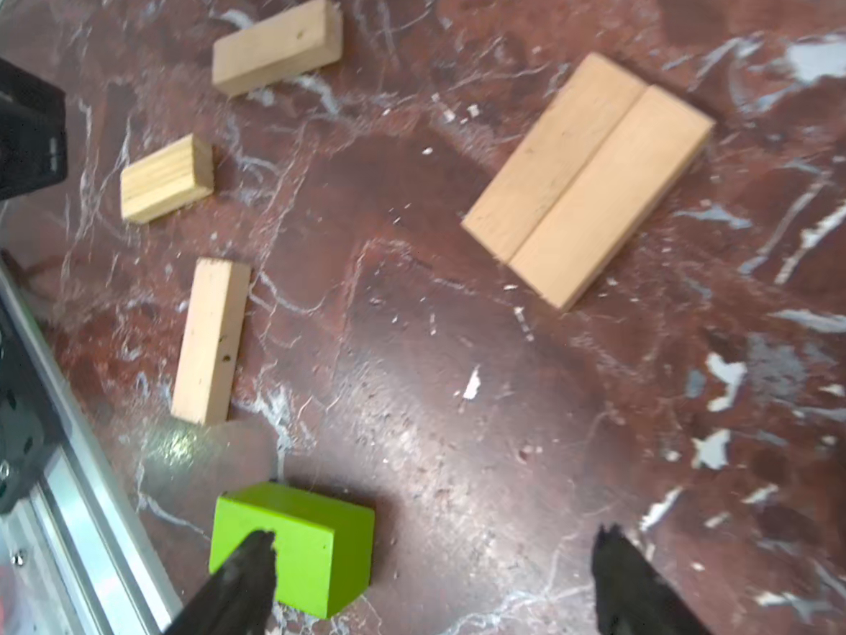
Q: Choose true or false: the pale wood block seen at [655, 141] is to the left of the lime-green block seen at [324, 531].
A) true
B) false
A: B)
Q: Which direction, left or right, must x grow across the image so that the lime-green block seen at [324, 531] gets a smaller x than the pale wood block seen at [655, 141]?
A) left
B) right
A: B)
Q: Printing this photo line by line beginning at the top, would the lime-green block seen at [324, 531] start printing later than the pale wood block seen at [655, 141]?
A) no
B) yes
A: B)
